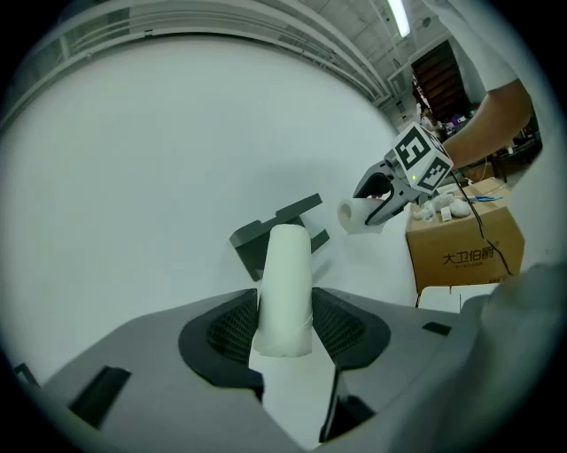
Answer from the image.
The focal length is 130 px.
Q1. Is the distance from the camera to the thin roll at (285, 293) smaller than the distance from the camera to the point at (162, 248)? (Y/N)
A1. Y.

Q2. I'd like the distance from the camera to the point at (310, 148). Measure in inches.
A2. About 16.8 inches.

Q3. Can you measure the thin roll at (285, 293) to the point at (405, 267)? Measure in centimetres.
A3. About 96.0 centimetres.

